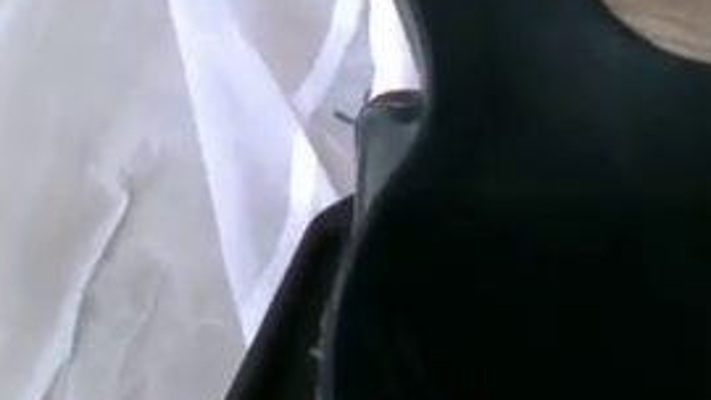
1. Compute the depth of point column 111, row 396 in camera coordinates. Reply in plain English.
From where the picture was taken, point column 111, row 396 is about 28.9 cm away.
2. How far back from the lens is point column 119, row 298? Reply in plain English.
The camera's distance to point column 119, row 298 comes out to 30.0 cm.
3. Distance of point column 127, row 264 from the lens? Reply in plain English.
Point column 127, row 264 appears at a camera distance of 30.2 cm.
4. How much distance lies between point column 40, row 103 and point column 119, row 298, point to point? Reply in plain English.
Straight-line distance, point column 40, row 103 to point column 119, row 298: 7.3 cm.
5. Point column 159, row 293 is how far from the camera? Reply in plain English.
The camera is separated from point column 159, row 293 by 29.0 cm.
6. What's the camera's distance to point column 143, row 367? Reply in plain English.
From where the picture was taken, point column 143, row 367 is about 28.5 cm away.
7. Is the gap between the camera and point column 185, row 48 smaller than 40 cm?
Yes.
